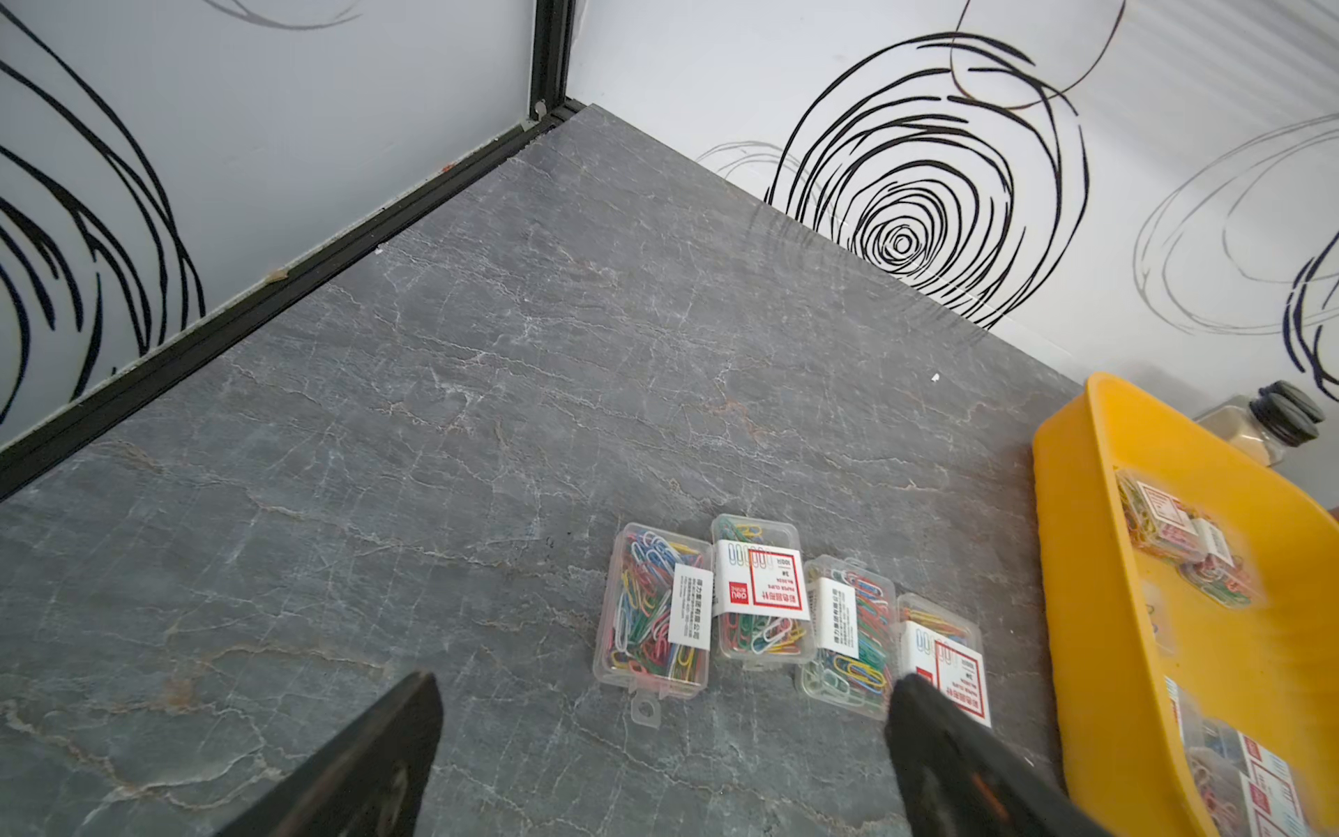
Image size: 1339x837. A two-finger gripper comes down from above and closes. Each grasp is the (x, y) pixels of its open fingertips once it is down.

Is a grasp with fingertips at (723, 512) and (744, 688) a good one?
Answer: Yes

